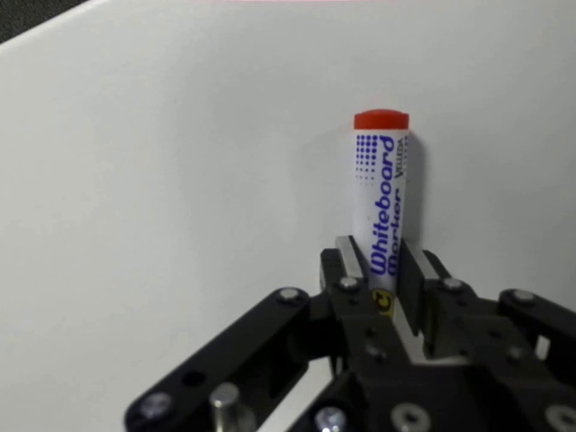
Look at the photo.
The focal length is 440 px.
### Could you estimate how far the marker at <380, 186> is from the camera, in inches? Number only.
6.1

### Estimate depth: point <319, 221>. Answer in inches. Number only.
7.2

### Tell me how far into the scene point <77, 188> sits, measured from the camera. Answer in inches. Number only.
7.6

### Which lies at a shorter distance from the camera: point <458, 386> or point <263, 272>?
point <458, 386>

### Measure the straight-line distance from point <45, 58> to the marker at <380, 186>. Answer in inches. Number only.
5.7

